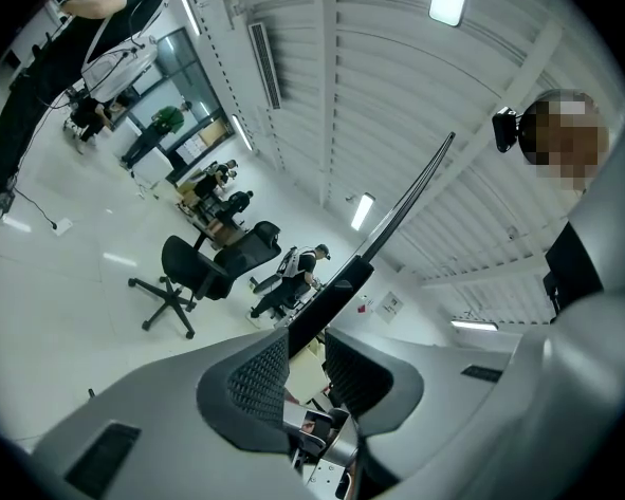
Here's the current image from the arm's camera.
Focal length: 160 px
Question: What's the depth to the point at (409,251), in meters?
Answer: 2.96 m.

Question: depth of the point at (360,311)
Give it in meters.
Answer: 2.89 m.

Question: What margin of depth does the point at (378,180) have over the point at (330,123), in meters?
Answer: 0.36 m.

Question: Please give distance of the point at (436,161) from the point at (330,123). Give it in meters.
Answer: 2.17 m.

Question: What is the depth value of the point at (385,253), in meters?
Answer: 3.75 m.

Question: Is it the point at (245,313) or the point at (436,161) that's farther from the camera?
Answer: The point at (245,313).

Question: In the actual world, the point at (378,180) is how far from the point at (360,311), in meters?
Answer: 2.33 m.

